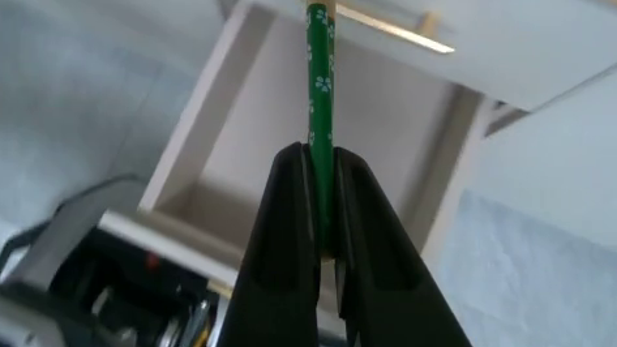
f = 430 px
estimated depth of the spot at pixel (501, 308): 97.6 centimetres
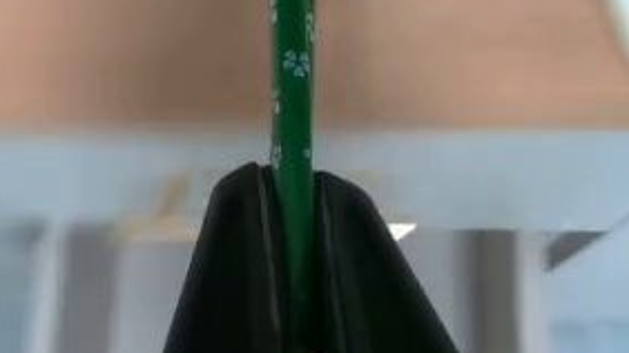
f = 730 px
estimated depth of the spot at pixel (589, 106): 25.6 centimetres
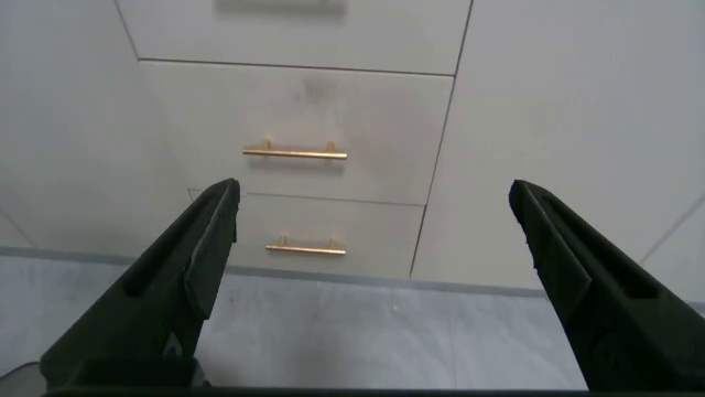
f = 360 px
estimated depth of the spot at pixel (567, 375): 66.8 centimetres
